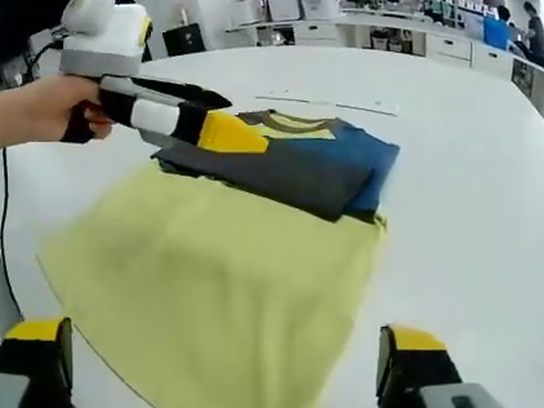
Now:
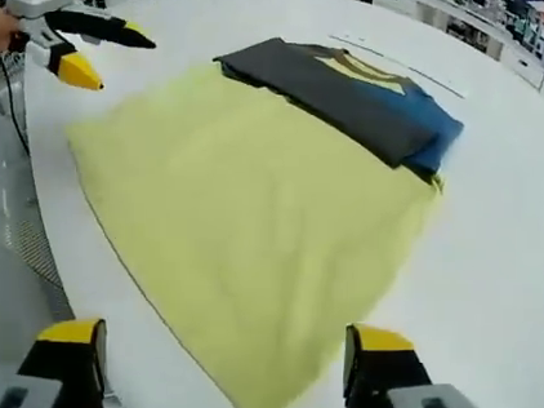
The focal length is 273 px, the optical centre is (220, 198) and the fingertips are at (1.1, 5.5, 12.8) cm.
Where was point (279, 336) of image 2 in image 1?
[258, 402]
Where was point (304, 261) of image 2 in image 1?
[265, 332]
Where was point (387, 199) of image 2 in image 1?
[332, 253]
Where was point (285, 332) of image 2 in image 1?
[263, 397]
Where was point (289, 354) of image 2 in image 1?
out of view
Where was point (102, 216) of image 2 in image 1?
[84, 330]
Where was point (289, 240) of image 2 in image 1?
[248, 319]
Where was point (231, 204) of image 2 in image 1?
[191, 299]
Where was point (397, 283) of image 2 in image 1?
[357, 328]
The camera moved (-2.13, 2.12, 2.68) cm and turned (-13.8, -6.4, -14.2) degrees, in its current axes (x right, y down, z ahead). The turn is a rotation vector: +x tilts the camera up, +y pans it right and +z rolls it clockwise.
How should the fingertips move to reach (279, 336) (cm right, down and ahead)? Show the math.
Match in image 1: (258, 402)
Lens distortion: too large to triangulate
Estimated depth ≈ 14.0 cm
Right of the camera ≈ 3.4 cm
Down from the camera ≈ 8.0 cm
From the fingertips = (right, down, depth) - fingertips = (3.4, 8.0, 14.0) - (1.1, 5.5, 12.8) = (2.3, 2.5, 1.2) cm
Would closing now pinch that exact spot? no
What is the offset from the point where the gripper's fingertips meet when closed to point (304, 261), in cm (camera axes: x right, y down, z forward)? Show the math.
Match in image 1: (265, 332)
Lens distortion: too large to triangulate
Estimated depth ≈ 16.9 cm
Right of the camera ≈ 5.5 cm
Down from the camera ≈ 4.1 cm
From the fingertips = (right, down, depth) - fingertips = (5.5, 4.1, 16.9) - (1.1, 5.5, 12.8) = (4.4, -1.4, 4.1) cm
Would closing now pinch that exact spot? no
